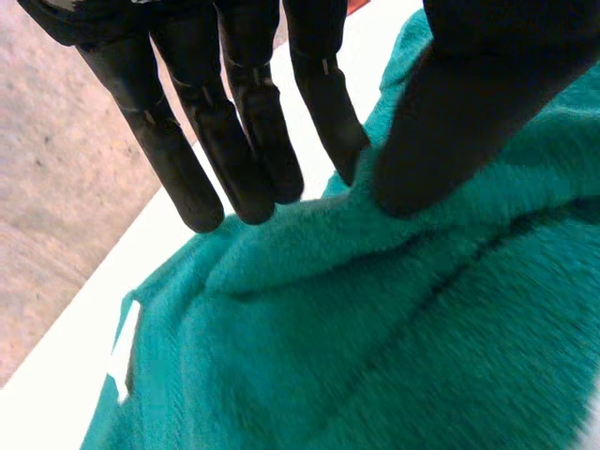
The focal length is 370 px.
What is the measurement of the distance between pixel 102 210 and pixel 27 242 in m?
0.108

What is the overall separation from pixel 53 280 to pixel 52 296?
2.2 centimetres

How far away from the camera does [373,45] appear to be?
1.307ft

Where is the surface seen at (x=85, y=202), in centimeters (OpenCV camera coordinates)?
(-32.5, -3.9, 55.2)

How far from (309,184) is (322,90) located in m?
0.141

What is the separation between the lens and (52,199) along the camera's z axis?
52.1 cm

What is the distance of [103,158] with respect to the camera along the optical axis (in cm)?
58.1

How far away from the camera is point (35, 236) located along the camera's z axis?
1.635ft

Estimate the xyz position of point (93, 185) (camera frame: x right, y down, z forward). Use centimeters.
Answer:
(-32.0, -6.6, 56.4)

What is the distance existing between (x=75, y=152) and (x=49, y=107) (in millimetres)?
71

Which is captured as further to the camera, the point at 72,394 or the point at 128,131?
the point at 128,131

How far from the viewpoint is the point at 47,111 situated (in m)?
0.534

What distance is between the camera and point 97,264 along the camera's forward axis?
54.8 centimetres

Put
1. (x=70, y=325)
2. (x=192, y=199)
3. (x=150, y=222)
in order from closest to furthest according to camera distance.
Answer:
(x=192, y=199)
(x=70, y=325)
(x=150, y=222)

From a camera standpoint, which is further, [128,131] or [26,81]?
[128,131]

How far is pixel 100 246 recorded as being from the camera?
1.829ft

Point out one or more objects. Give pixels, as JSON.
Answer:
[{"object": "towel", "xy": [376, 329]}]

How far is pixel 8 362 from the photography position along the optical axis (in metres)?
0.456
